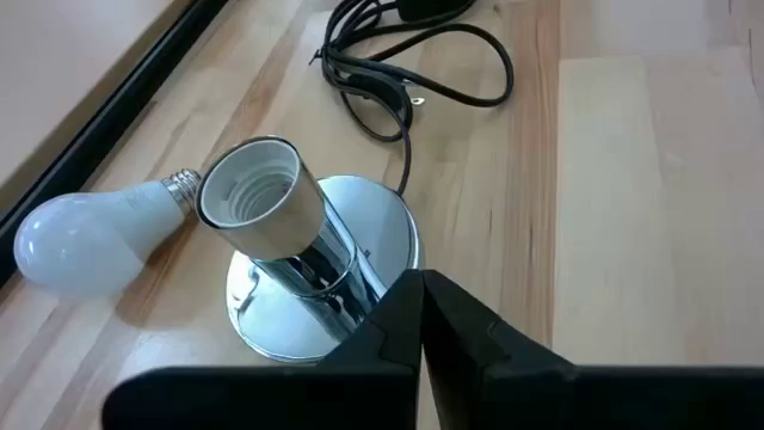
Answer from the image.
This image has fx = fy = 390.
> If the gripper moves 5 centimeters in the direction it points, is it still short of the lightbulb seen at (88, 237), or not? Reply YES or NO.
YES.
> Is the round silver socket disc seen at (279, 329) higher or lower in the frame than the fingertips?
Lower.
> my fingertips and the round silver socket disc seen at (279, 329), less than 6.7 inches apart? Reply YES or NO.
YES.
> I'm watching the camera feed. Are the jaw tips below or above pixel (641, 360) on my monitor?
Above.
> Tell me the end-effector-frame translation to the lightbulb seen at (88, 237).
0.164 meters left, 0.021 meters down, 0.086 meters forward.
